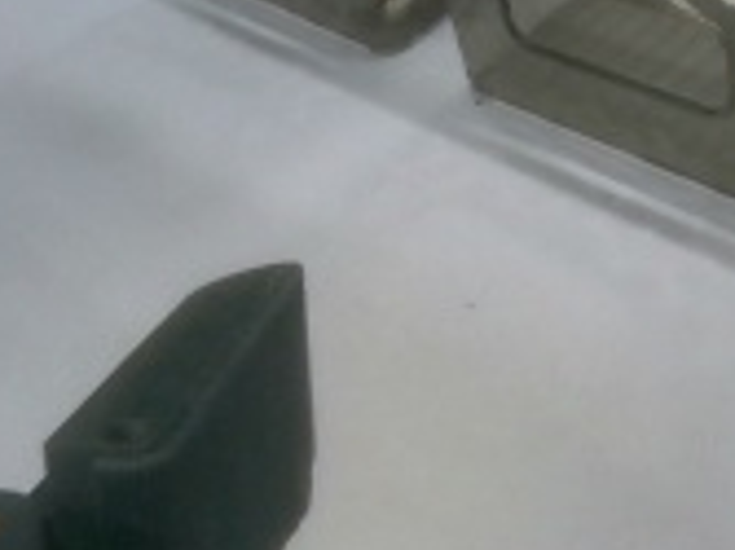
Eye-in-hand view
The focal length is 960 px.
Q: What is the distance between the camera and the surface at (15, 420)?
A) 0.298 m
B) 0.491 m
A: A
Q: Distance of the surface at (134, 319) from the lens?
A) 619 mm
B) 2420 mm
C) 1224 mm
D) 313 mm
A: D
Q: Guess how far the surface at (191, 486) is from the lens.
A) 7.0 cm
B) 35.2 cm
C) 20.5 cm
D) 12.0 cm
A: A
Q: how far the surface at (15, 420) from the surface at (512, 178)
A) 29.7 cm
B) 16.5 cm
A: B
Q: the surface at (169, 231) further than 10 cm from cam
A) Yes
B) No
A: A
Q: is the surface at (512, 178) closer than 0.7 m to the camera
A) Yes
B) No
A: A
